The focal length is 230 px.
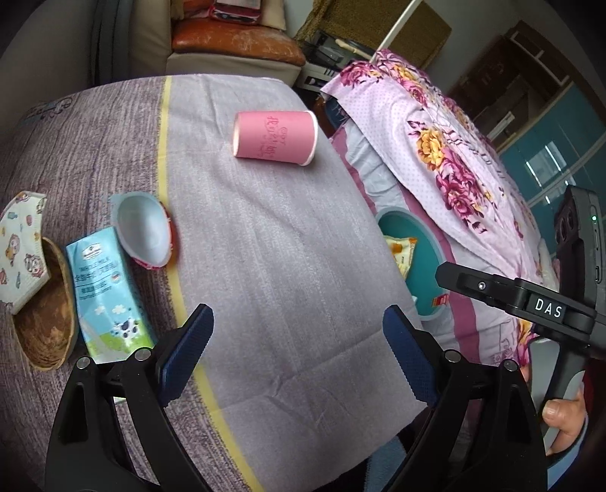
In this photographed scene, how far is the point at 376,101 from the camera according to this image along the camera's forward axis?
1.810ft

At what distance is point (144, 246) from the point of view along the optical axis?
0.16 meters

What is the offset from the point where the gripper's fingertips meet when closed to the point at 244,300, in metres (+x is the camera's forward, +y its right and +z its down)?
(0.063, -0.045, 0.012)

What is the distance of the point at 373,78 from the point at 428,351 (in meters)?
0.77

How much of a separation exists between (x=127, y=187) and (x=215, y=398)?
0.21 m

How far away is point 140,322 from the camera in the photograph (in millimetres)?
119

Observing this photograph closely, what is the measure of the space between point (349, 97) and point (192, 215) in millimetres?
648

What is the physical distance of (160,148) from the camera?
0.22 meters

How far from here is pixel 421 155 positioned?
46.7cm

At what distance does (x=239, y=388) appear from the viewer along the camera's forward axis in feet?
0.51

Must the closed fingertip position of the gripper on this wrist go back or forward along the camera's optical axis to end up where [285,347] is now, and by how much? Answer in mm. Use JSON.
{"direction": "forward", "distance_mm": 56}

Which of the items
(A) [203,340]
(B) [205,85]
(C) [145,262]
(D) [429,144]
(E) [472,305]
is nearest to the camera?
(A) [203,340]

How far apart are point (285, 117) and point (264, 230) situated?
127 millimetres

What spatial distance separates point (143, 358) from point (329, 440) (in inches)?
7.30

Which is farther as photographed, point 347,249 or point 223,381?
point 347,249

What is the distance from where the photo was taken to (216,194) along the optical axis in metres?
0.22

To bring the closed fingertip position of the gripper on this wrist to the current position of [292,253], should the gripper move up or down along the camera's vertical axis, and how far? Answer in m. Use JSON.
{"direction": "up", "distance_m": 0.028}

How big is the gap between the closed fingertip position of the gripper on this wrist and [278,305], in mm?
76

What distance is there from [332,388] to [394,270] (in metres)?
0.17

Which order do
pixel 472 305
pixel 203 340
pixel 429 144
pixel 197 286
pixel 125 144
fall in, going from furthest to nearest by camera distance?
pixel 429 144 → pixel 472 305 → pixel 125 144 → pixel 197 286 → pixel 203 340

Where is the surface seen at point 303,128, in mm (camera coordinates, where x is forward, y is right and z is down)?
(231, 7, -129)

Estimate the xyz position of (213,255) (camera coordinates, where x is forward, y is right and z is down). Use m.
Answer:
(0.199, -0.075, 0.008)

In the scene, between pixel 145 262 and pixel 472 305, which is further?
pixel 472 305

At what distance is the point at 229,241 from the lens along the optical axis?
211 millimetres

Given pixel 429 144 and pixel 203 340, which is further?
pixel 429 144

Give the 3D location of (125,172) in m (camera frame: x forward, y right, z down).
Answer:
(0.192, -0.184, -0.080)

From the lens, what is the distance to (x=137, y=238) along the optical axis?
161 millimetres
